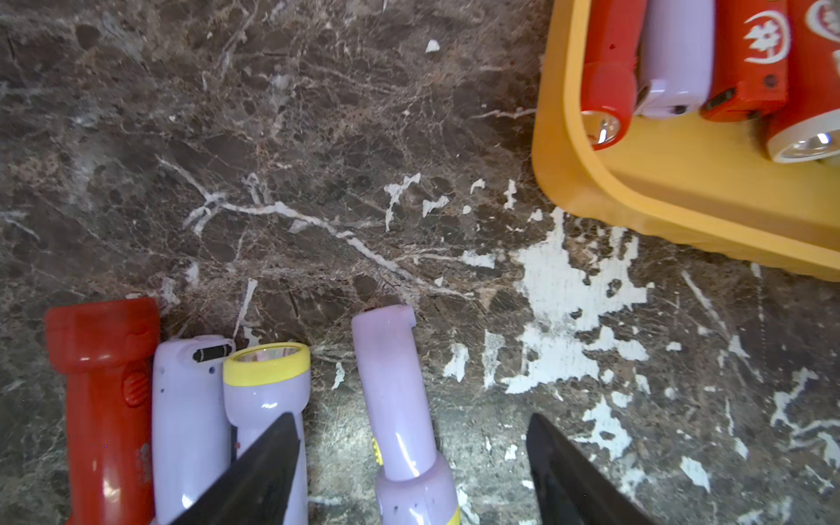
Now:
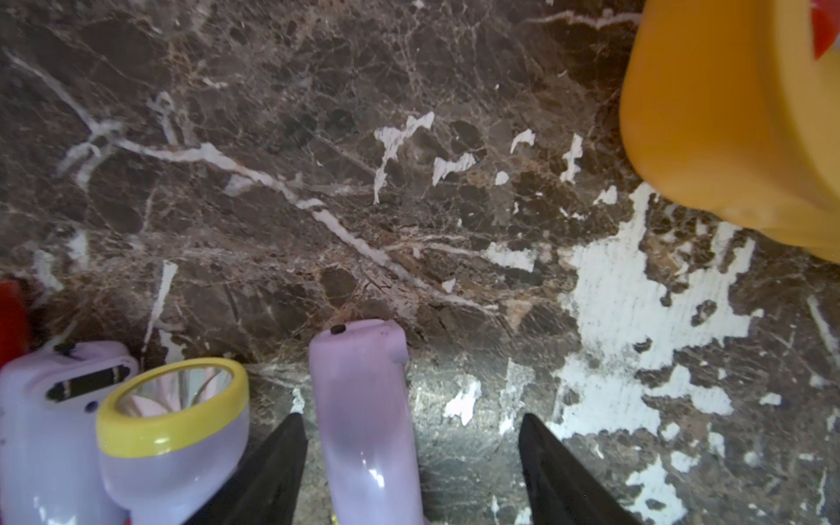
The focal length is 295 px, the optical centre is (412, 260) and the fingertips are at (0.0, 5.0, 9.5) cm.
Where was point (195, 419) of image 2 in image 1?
[285, 364]
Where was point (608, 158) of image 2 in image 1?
[533, 192]
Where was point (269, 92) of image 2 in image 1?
[318, 168]
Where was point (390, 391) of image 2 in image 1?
[408, 350]
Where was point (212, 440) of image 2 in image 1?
[294, 381]
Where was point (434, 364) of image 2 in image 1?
[434, 337]
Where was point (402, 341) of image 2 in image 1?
[413, 315]
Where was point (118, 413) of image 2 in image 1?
[239, 361]
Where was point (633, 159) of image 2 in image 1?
[546, 192]
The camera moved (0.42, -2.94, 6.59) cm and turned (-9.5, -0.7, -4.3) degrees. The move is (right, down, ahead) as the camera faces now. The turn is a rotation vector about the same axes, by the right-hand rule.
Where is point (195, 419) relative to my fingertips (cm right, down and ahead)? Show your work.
Same point in image 1: (285, 364)
Lens distortion: small
With the camera's turn undone = (285, 364) rotated by (9.5, 0.7, 4.3) degrees = (289, 302)
Parallax in y = 302 - 419 = -117 px
Pixels from centre = 302 - 260 = 42 px
Depth = (focal length * move down - pixels from centre * move ahead) / parallax = (295 * (-2.94) - 42 * 6.59) / (-117) = (-867.3 - 276.78) / (-117) = -1144.08 / (-117) = 9.8 cm
Right of the camera ≈ -7.2 cm
Down from the camera ≈ 4.9 cm
From the fingertips = (right, down, depth) - fingertips = (-7.2, 4.9, 9.8) - (0.0, 5.0, 9.5) = (-7.2, -0.1, 0.3) cm
Between the fingers? no
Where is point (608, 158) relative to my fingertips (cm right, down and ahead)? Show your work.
Same point in image 1: (533, 192)
Lens distortion: small
With the camera's turn undone = (533, 192) rotated by (9.5, 0.7, 4.3) degrees = (551, 148)
Parallax in x = 551 - 608 = -57 px
Pixels from centre = 551 - 412 = 139 px
Depth = (focal length * move right - pixels from centre * move ahead) / parallax = (295 * 0.42 - 139 * 6.59) / (-57) = (123.9 - 916.01) / (-57) = -792.11 / (-57) = 13.9 cm
Right of the camera ≈ 9.3 cm
Down from the camera ≈ -4.5 cm
From the fingertips = (right, down, depth) - fingertips = (9.3, -4.5, 13.9) - (0.0, 5.0, 9.5) = (9.3, -9.5, 4.4) cm
Between the fingers? no
